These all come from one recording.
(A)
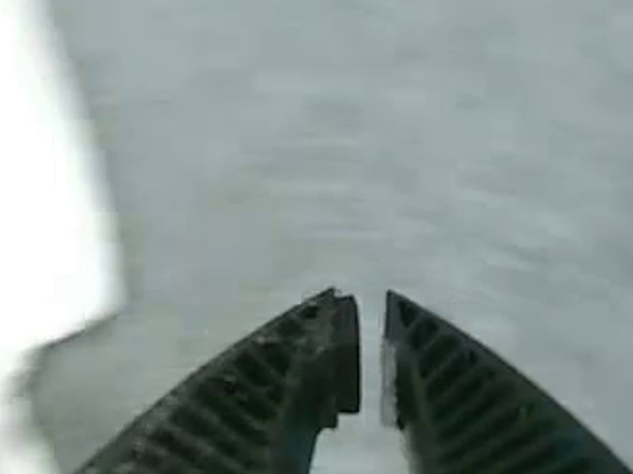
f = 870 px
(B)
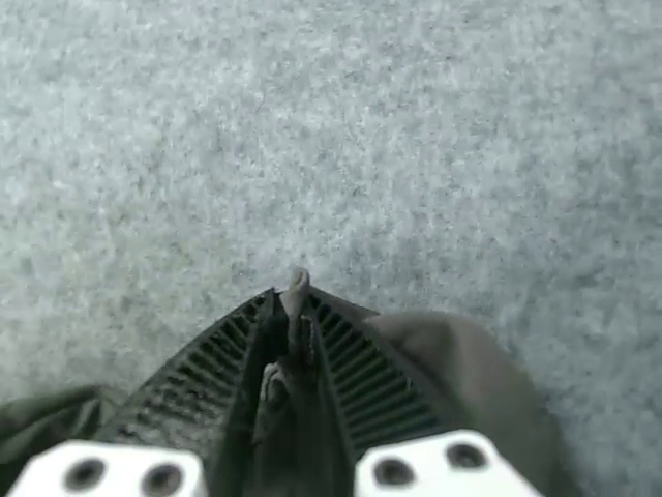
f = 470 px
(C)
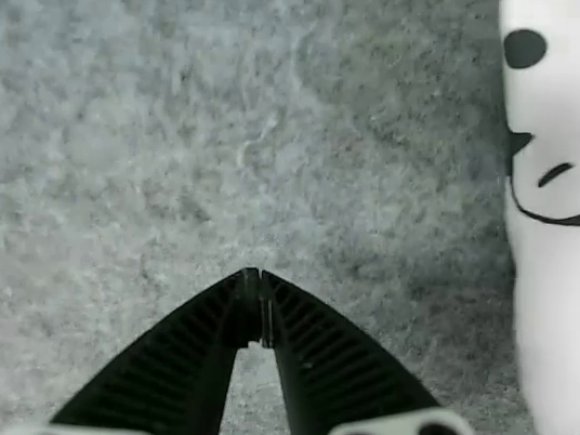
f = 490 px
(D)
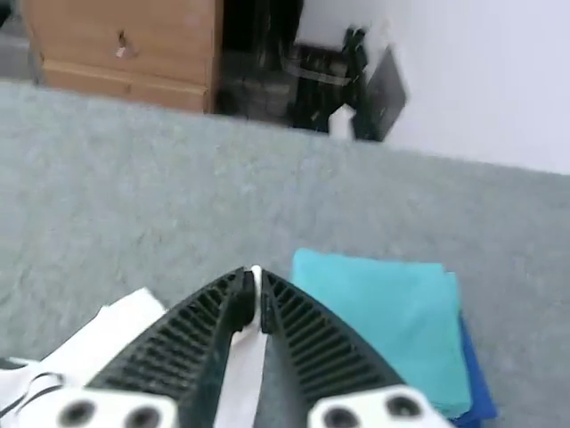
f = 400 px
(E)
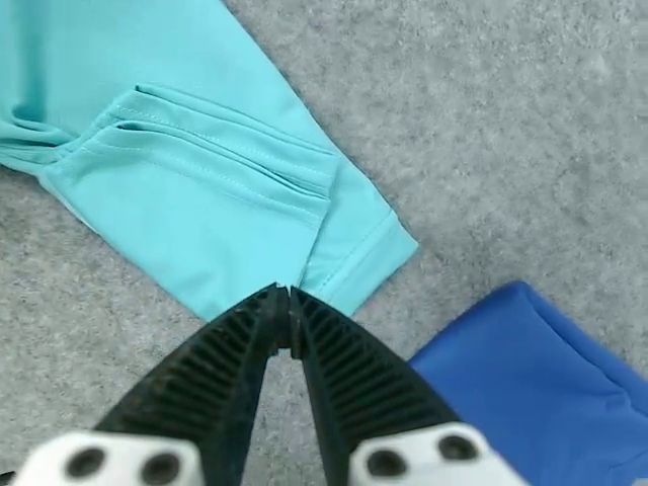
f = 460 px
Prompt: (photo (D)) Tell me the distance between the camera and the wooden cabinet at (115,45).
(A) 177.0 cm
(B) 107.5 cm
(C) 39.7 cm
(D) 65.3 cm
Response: (B)

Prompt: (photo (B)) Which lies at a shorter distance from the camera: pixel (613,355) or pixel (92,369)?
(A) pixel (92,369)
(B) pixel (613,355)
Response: (B)

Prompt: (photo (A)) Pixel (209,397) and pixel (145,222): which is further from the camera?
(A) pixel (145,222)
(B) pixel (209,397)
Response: (A)

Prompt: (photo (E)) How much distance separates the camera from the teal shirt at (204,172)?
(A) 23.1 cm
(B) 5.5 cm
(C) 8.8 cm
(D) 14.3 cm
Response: (A)

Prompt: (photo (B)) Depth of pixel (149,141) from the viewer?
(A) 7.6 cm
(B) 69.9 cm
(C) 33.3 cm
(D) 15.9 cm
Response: (D)

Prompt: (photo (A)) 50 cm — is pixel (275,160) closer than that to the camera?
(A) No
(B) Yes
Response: (B)

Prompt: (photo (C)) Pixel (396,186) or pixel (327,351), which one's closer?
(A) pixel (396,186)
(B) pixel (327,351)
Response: (B)

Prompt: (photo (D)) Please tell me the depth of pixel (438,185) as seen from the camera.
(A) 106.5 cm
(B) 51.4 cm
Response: (B)

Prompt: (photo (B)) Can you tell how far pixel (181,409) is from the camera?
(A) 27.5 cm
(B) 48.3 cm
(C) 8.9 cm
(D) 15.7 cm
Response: (C)

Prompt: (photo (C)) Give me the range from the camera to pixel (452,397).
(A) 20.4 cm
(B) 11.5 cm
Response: (A)

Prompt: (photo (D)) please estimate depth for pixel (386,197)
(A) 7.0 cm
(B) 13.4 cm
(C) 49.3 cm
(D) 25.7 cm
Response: (C)

